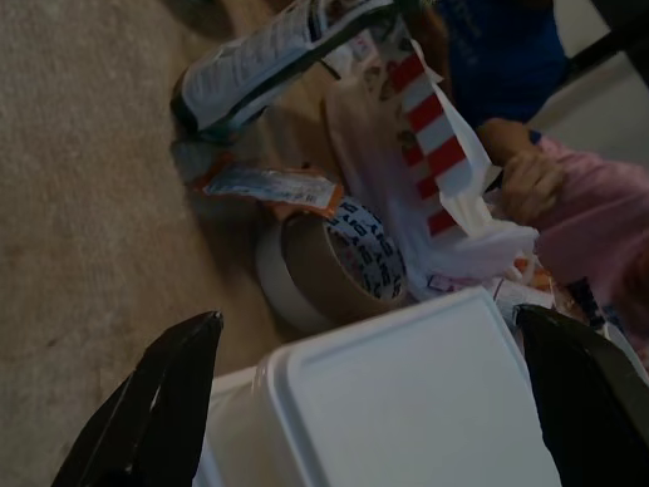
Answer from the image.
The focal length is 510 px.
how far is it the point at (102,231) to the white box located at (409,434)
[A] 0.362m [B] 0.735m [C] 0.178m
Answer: [C]
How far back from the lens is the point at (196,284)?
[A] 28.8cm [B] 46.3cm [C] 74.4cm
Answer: [A]
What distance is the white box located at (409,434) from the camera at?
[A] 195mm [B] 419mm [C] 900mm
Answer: [A]
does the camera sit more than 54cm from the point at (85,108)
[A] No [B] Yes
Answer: [A]
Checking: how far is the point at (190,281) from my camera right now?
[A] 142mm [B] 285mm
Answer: [B]
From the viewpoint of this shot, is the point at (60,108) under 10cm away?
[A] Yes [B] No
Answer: [B]
